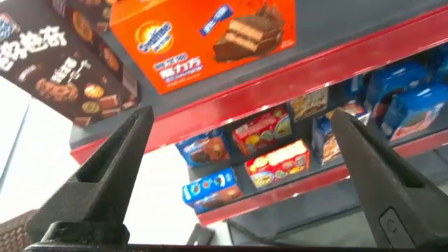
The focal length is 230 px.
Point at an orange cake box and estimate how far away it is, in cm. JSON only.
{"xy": [203, 38], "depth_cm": 23.2}
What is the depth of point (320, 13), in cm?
28.7
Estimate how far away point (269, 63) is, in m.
0.262
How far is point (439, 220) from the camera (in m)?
0.064
